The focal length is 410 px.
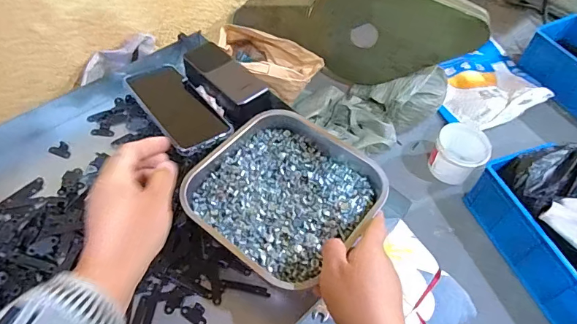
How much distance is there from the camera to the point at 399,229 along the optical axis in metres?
0.771

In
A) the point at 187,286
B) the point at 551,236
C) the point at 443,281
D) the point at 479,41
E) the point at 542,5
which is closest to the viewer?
the point at 187,286

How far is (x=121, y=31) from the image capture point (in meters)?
1.401

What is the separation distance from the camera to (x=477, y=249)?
136.2cm

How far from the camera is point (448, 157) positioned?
149.4cm

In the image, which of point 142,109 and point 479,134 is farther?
point 479,134

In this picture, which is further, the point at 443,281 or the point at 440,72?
the point at 440,72

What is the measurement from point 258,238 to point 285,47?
120.4cm

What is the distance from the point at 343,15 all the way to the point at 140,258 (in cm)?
136.6

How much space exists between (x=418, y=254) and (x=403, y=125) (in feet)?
3.092

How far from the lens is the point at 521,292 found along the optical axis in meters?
1.271

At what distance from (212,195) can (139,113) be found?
189mm

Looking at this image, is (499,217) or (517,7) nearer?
(499,217)

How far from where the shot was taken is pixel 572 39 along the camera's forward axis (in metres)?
1.947

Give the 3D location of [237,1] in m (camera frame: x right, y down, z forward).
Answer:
(-0.203, -0.645, 1.638)

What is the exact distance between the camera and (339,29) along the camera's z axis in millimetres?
1529

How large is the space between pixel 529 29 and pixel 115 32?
2.022m

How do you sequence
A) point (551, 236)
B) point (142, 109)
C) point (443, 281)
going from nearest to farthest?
point (142, 109) → point (443, 281) → point (551, 236)

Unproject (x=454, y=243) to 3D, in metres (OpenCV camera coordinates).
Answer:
(0.563, 0.276, 1.386)

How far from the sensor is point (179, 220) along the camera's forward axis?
447 mm

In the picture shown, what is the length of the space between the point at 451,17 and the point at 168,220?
1290mm

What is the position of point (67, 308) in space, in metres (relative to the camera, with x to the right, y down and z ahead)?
(-0.144, 0.095, 0.266)

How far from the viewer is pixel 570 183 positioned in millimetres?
1280
